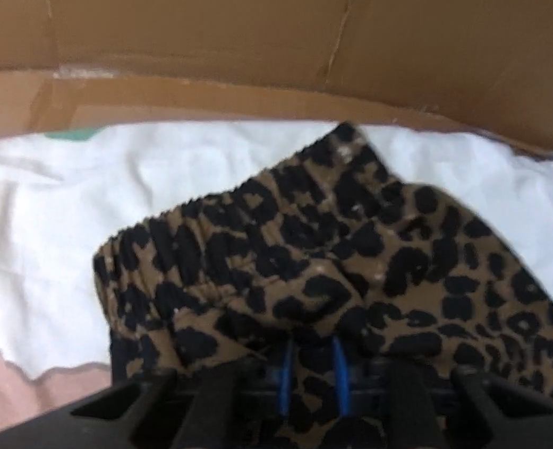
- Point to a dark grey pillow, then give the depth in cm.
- I can't see the dark grey pillow here.
